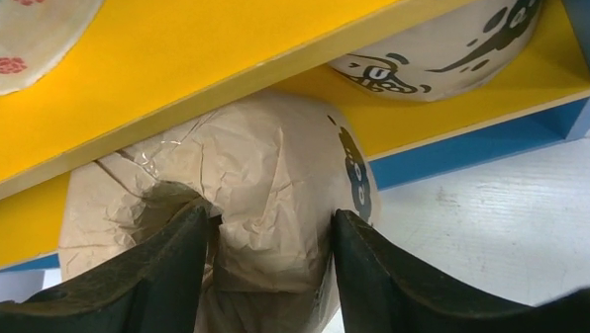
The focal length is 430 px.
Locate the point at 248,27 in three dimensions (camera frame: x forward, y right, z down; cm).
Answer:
(10.1, -1.1, -3.3)

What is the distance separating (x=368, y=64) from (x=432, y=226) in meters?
0.209

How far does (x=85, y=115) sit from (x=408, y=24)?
93 mm

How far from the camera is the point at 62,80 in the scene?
0.429ft

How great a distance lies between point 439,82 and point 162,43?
0.378 ft

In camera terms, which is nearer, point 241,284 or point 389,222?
point 241,284

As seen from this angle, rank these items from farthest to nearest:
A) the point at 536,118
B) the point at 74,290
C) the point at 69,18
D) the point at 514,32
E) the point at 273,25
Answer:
the point at 536,118 → the point at 514,32 → the point at 69,18 → the point at 273,25 → the point at 74,290

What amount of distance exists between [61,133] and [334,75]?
146 mm

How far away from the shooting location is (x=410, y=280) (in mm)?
85

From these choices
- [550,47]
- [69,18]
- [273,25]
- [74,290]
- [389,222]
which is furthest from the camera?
[389,222]

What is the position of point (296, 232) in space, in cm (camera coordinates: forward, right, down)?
(12.5, 0.0, 1.9)

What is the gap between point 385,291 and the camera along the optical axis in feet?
0.266

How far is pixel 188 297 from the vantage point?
118 mm

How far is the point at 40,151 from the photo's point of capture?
0.435 ft

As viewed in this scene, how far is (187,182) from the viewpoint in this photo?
12.9 cm

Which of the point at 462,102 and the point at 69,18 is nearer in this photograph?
the point at 69,18

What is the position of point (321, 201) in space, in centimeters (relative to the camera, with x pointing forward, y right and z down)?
(13.5, 0.8, 1.1)

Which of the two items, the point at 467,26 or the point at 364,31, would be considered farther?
the point at 467,26

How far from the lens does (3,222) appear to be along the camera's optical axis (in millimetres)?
363

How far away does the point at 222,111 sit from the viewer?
128 mm

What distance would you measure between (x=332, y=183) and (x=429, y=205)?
221 millimetres

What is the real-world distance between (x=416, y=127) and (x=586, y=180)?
0.165 metres

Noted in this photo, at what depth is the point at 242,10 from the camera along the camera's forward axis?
102 millimetres
